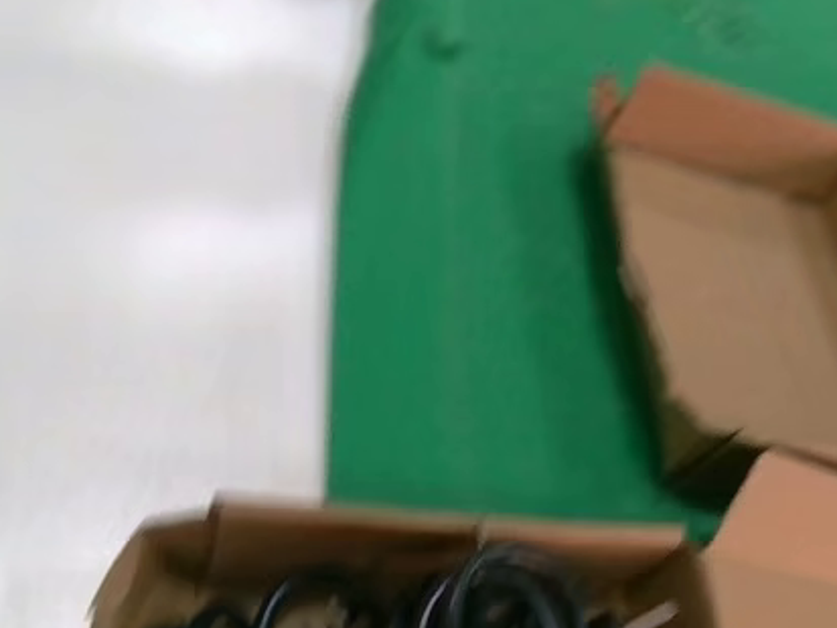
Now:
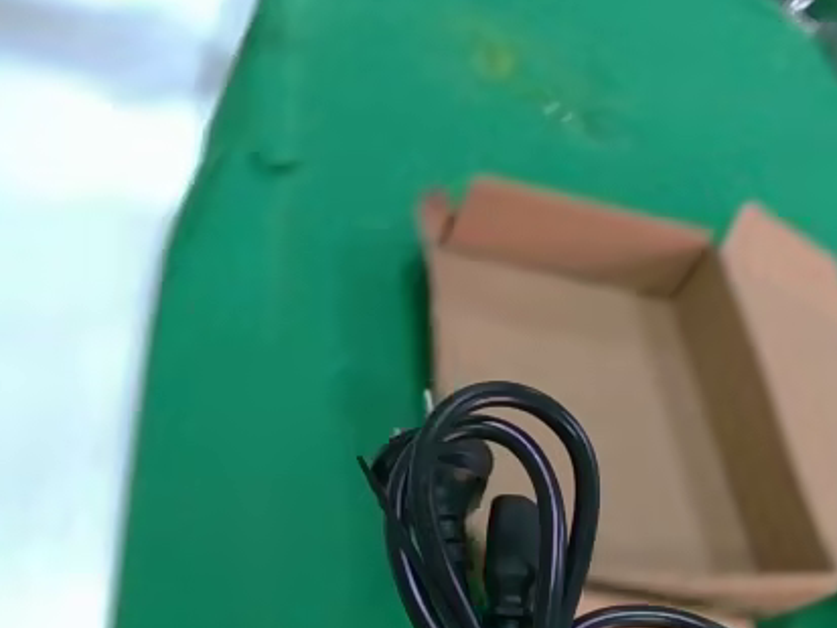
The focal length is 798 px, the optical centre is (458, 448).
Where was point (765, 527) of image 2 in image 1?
out of view
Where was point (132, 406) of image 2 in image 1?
[327, 270]
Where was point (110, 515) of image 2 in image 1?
[317, 370]
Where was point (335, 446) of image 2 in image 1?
[518, 321]
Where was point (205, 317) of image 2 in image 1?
[387, 190]
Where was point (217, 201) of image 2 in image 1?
[388, 81]
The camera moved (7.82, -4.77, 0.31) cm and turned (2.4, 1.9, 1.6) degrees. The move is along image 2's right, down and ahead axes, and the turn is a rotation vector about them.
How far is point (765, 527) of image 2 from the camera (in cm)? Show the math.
Same point in image 1: out of view, so can't triangulate
Estimated depth ≈ 46.1 cm
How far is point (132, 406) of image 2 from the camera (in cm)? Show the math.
Same point in image 1: (327, 270)
Lens distortion: small
Without the rotation = (327, 270) rotated by (-2.4, -1.9, -1.6) degrees = (296, 308)
Parallax in x = 296 − 132 = 164 px
Pixels from centre = 296 − 458 = -162 px
Depth = (focal length × move right − pixels from centre × move ahead) / parallax = (798 × 7.82 − (-162) × 0.31) / 164 = (6240.36 − (-50.22)) / 164 = 6290.58 / 164 = 38.4 cm
